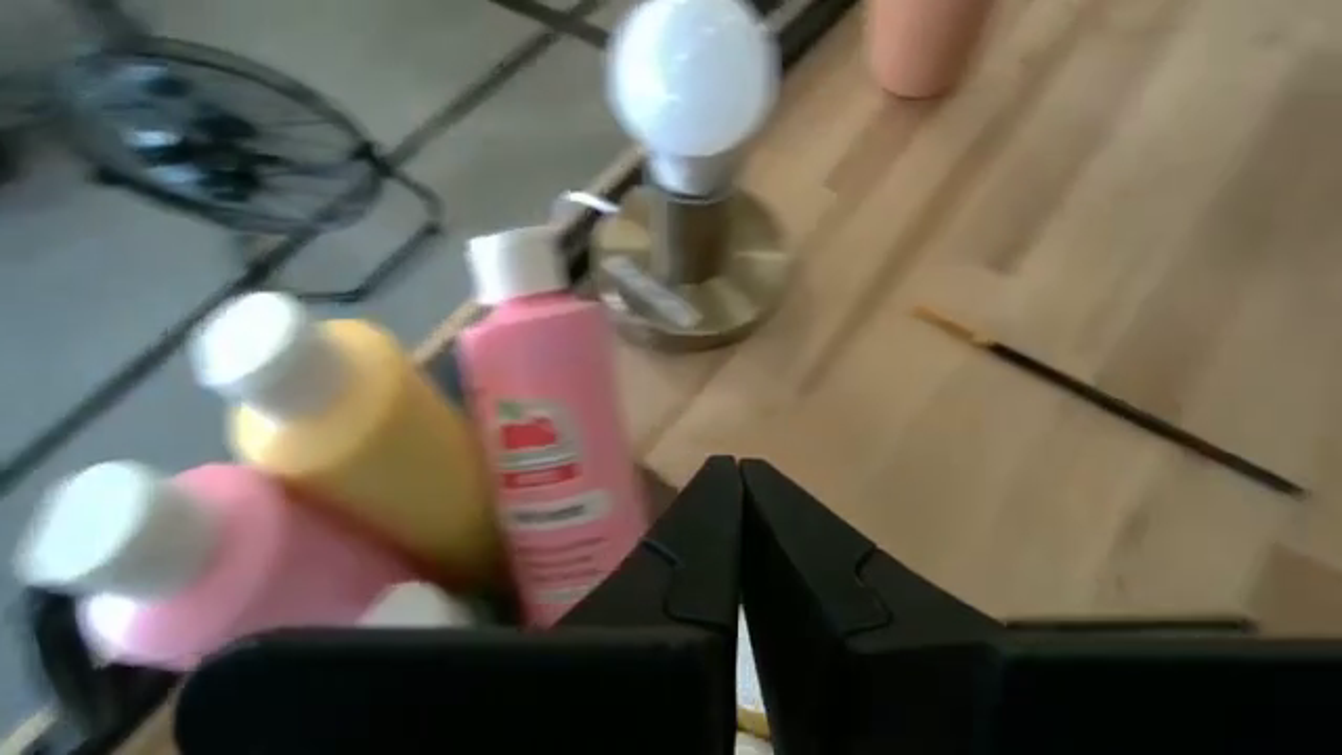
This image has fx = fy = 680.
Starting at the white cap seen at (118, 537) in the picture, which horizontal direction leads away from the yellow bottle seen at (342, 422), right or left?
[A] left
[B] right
A
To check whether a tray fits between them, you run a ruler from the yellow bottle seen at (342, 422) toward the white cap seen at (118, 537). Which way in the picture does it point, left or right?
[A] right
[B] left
B
